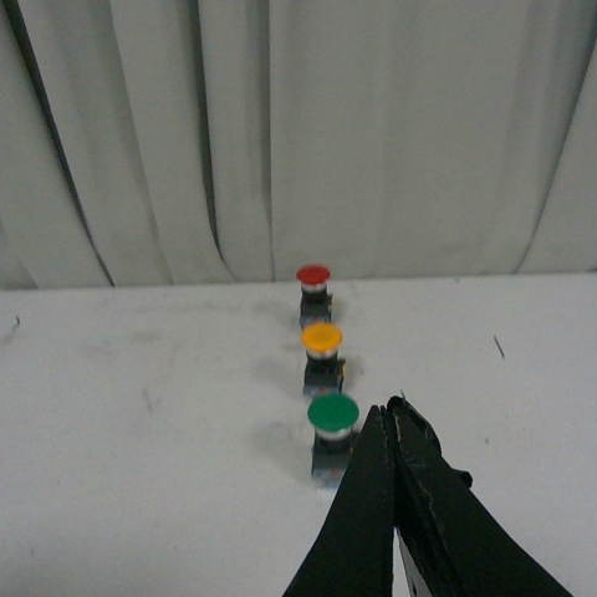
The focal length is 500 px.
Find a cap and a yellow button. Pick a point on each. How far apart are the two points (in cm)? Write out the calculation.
Cap: pixel (314, 274), depth: about 55.5 cm
Yellow button: pixel (321, 336), depth: about 45.7 cm
Offset in the image plane: about 6.4 cm
Depth offset = 55.5 - 45.7 = 9.8 cm
Total distance = sqrt(offset in the image plane^2 + depth offset^2) = sqrt(6.4^2 + 9.8^2) = 11.7 cm
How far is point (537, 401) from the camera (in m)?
0.479
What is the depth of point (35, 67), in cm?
52.0
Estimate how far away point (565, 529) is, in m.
0.364
